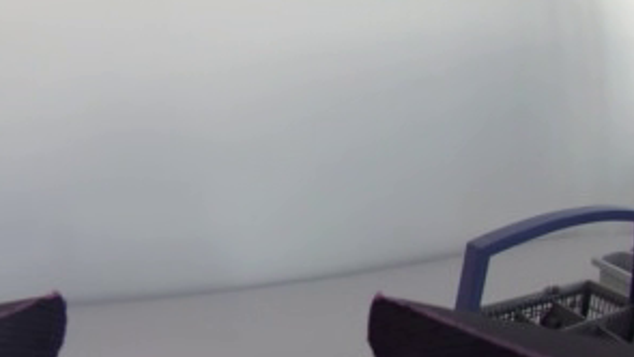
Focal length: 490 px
1. How far is the basket near column 562, row 295 from where the picture was taken?
446 mm
2. Is the surface at column 145, row 56 nearer to the camera than the surface at column 424, row 136, or the other way round?
The surface at column 145, row 56
3. Quick one: depth of the surface at column 306, row 29?
781 mm
